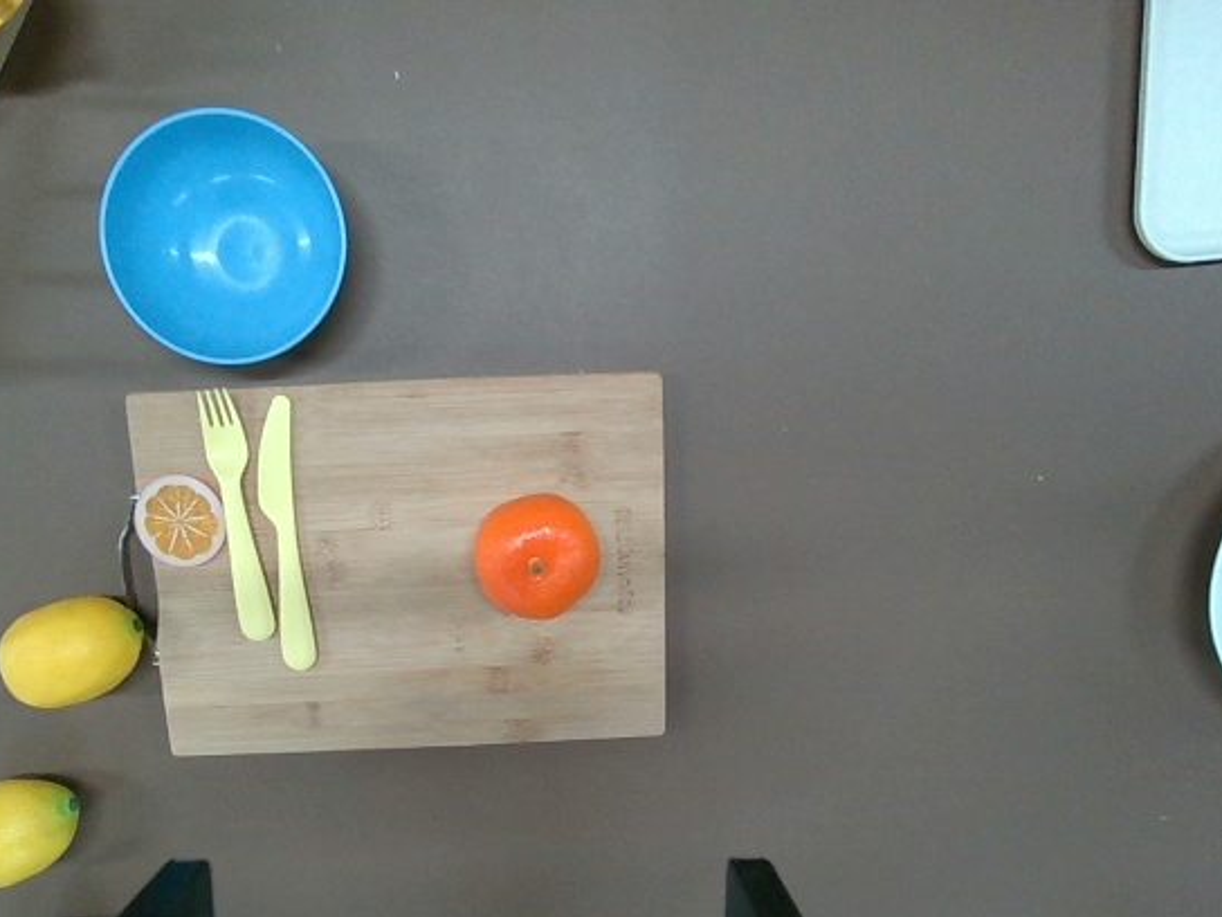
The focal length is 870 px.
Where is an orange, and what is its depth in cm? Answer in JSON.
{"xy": [535, 545], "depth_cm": 49.6}
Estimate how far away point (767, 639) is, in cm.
58.3
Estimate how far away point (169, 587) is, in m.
0.548
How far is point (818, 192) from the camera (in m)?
0.531
